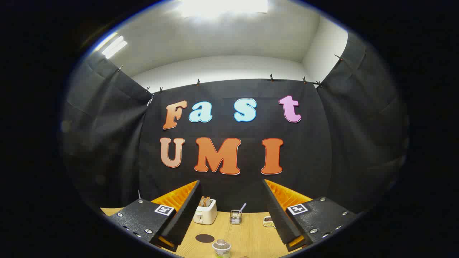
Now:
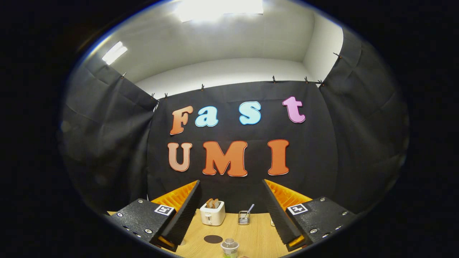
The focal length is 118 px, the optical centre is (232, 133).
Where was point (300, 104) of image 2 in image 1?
[297, 103]
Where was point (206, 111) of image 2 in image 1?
[200, 107]
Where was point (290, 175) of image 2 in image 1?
[283, 175]
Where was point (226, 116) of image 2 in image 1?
[220, 113]
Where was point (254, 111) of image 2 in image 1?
[249, 108]
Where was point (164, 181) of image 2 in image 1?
[155, 177]
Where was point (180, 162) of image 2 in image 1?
[172, 158]
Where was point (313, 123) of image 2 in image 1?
[308, 123]
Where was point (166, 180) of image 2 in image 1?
[157, 175]
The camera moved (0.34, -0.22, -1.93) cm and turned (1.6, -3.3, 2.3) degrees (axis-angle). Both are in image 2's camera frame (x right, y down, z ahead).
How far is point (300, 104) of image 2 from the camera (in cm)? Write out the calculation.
Same point in image 1: (297, 103)
Lens distortion: too large to triangulate
Depth: about 89.4 cm
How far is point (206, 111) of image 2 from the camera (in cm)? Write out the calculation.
Same point in image 1: (200, 107)
Lens distortion: too large to triangulate
Depth: about 104.8 cm
